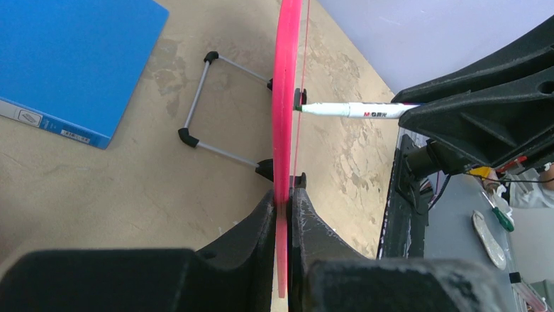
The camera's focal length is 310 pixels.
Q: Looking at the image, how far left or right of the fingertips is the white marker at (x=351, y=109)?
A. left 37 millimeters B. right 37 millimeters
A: B
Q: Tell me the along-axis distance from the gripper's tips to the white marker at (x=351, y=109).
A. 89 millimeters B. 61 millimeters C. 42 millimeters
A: B
